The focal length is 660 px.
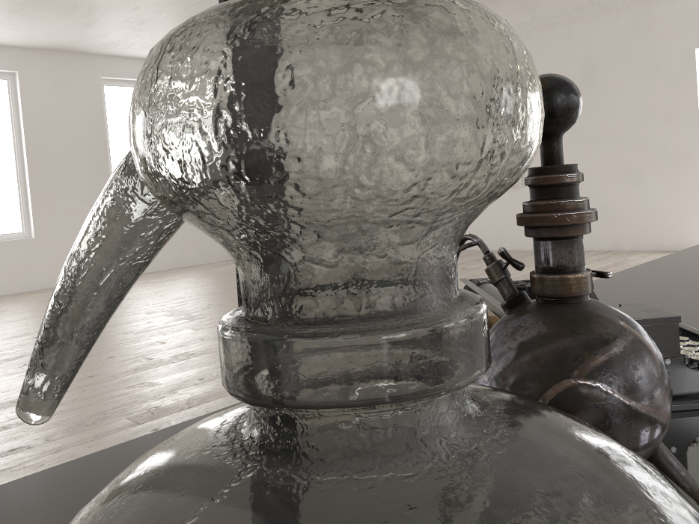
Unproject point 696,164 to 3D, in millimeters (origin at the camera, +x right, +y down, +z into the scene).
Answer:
(4465, -1264, 8477)

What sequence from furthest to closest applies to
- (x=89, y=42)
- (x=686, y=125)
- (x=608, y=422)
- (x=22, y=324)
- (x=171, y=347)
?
1. (x=89, y=42)
2. (x=686, y=125)
3. (x=22, y=324)
4. (x=171, y=347)
5. (x=608, y=422)

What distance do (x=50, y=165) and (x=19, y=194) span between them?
652 mm

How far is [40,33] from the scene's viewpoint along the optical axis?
371 inches

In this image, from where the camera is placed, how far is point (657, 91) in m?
8.67

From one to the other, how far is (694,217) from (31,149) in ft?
31.9

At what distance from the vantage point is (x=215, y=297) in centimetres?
798

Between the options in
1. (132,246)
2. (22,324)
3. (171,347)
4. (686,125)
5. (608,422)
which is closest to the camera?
(132,246)

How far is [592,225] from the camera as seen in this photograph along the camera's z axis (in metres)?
9.57

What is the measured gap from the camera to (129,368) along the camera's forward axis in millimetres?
4819

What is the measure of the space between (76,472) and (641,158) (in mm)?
9446

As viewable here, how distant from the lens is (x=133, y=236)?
0.19 meters

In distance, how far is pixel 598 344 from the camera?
379 millimetres

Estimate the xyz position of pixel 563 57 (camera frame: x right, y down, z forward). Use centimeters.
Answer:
(313, -299, 949)

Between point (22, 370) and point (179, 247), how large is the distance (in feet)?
24.1

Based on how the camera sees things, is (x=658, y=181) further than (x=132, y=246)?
Yes

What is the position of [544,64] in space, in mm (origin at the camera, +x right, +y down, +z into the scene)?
(2910, -2948, 9716)

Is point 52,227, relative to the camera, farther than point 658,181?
Yes

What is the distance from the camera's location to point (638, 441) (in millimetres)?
377

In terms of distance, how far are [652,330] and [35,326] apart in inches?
287

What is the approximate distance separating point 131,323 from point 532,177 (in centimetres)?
673

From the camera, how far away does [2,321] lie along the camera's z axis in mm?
7485

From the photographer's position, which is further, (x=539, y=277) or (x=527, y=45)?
(x=527, y=45)
